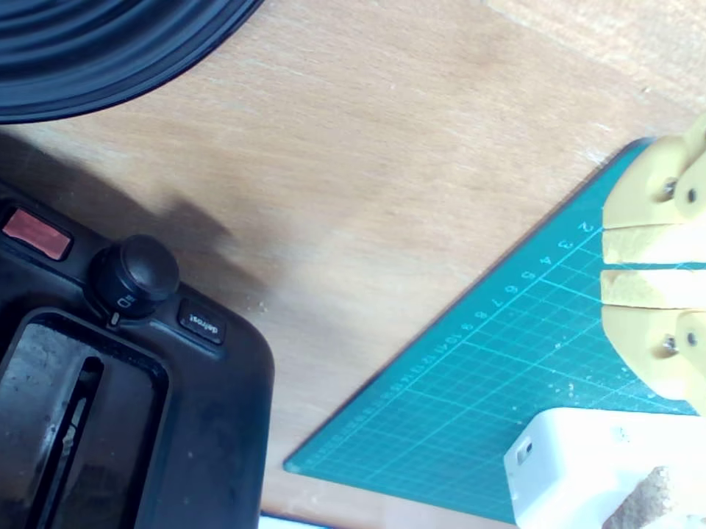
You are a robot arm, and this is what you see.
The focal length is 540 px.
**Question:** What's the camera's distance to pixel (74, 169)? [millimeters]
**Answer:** Roughly 271mm.

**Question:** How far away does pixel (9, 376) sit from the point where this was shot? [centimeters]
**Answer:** It's 19.3cm away.

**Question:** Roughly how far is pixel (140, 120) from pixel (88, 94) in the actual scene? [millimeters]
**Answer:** Roughly 39mm.

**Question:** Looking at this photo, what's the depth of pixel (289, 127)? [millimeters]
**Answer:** Its depth is about 254mm.

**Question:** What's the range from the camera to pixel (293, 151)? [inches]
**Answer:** It's 10.4in away.

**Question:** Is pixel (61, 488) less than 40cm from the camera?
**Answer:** yes

